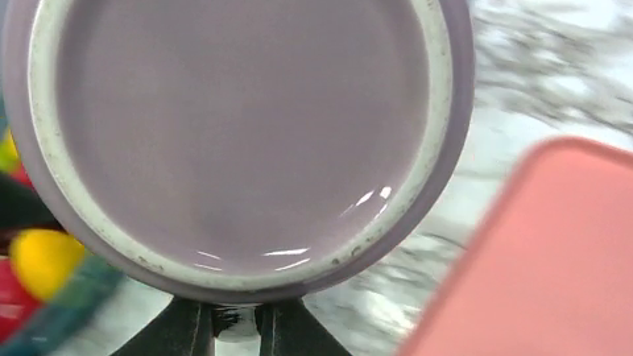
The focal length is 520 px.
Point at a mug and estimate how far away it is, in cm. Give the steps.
Position in the image: (239, 63)
Endpoints: (4, 95), (471, 95)
Span in pixels = 471 - 4 = 467 px
Real span: about 7.9 cm
Distance = focal length * real span / span in pixels = 520 * 7.9 / 467 = 8.8 cm
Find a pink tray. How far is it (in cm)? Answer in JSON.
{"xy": [563, 292], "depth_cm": 37.1}
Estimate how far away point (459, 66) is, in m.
0.084
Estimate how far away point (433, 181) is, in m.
0.090
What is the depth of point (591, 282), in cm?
36.6
